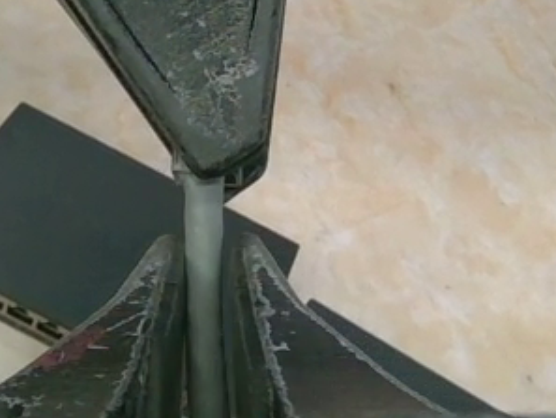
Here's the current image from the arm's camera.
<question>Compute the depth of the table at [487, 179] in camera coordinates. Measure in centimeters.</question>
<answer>approx. 54.1 centimeters</answer>
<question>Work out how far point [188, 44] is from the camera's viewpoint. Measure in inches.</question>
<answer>approx. 5.1 inches</answer>
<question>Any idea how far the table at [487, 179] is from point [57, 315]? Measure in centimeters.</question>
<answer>approx. 31.3 centimeters</answer>
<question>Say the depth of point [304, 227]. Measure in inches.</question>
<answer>approx. 17.9 inches</answer>
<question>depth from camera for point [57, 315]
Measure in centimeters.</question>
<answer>approx. 33.9 centimeters</answer>
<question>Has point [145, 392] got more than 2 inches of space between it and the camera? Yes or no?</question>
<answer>yes</answer>
